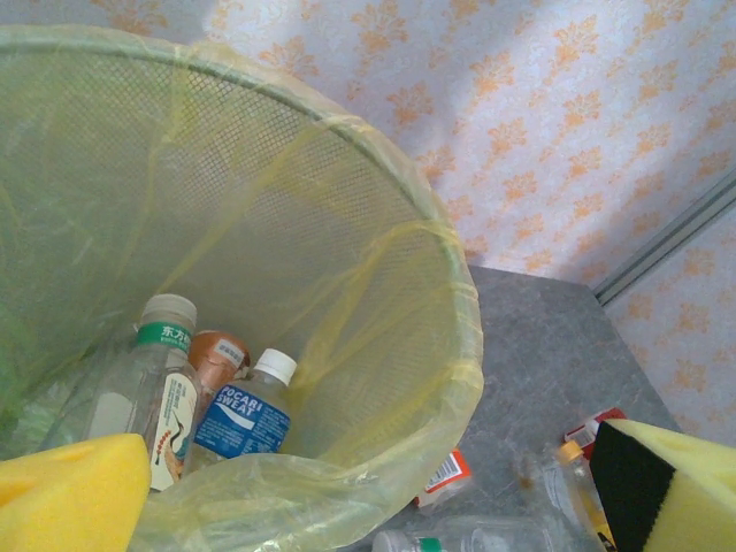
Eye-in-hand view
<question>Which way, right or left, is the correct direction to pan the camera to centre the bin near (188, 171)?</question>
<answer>left</answer>
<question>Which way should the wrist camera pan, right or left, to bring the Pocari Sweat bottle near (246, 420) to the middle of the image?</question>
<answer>left</answer>
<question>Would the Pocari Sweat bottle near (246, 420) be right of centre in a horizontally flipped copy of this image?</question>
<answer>yes</answer>
